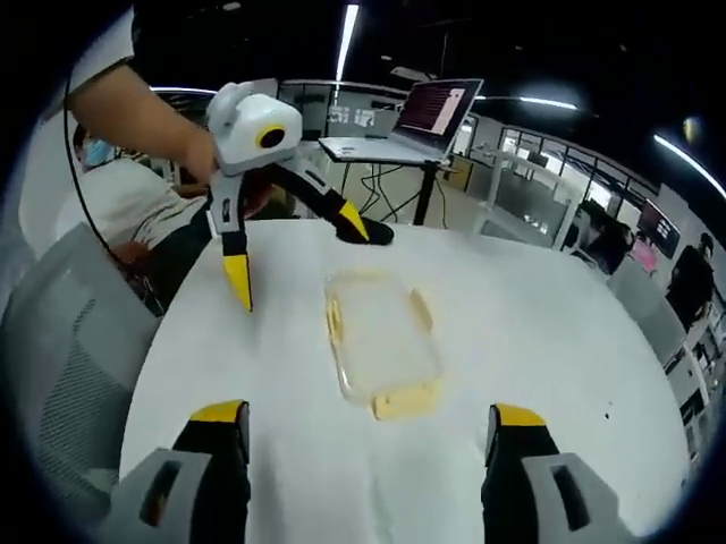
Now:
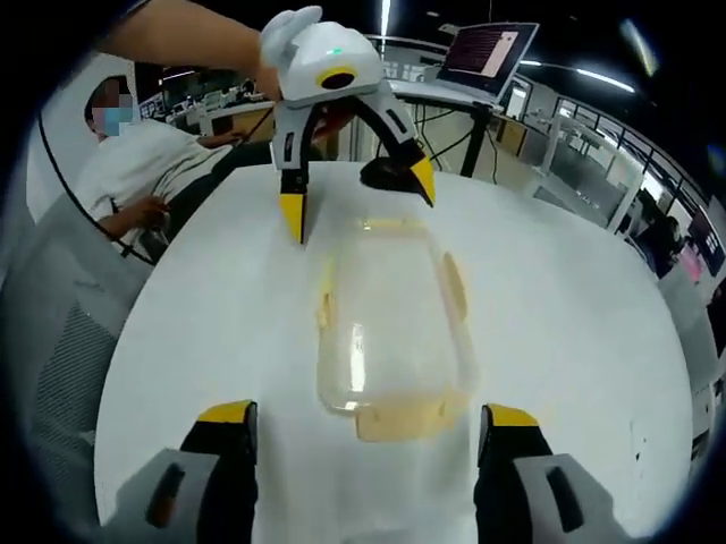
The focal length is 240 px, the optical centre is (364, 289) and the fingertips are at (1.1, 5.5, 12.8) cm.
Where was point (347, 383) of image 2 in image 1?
[362, 380]
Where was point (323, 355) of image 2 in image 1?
[340, 363]
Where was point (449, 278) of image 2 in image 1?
[416, 305]
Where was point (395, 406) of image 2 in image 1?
[398, 391]
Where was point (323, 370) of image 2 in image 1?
[344, 371]
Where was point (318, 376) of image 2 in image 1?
[339, 378]
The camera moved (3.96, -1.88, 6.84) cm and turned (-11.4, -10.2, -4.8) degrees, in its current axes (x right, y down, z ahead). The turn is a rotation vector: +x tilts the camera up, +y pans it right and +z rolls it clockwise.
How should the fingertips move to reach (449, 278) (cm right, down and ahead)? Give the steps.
Same point in image 1: (416, 305)
Lens distortion: too large to triangulate
Depth ≈ 21.4 cm
Right of the camera ≈ 8.0 cm
Down from the camera ≈ -1.0 cm
From the fingertips = (right, down, depth) - fingertips = (8.0, -1.0, 21.4) - (1.1, 5.5, 12.8) = (6.9, -6.5, 8.6) cm
Between the fingers? no
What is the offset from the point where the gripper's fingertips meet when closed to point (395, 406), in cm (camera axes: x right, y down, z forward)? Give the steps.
Same point in image 1: (398, 391)
Lens distortion: small
Corrected for the turn = (398, 391) rotated by (11.4, 10.2, 4.8) degrees = (433, 345)
Parallax in y = 345 - 406 = -61 px
Pixels from centre = 345 - 289 = 56 px
Depth = (focal length · move down - pixels from centre · move ahead) / parallax = (240 · (-1.88) - 56 · 6.84) / (-61) = (-451.2 - 383.04) / (-61) = -834.24 / (-61) = 13.7 cm
Right of the camera ≈ 2.0 cm
Down from the camera ≈ 7.4 cm
From the fingertips = (right, down, depth) - fingertips = (2.0, 7.4, 13.7) - (1.1, 5.5, 12.8) = (0.9, 1.9, 0.9) cm
Between the fingers? no
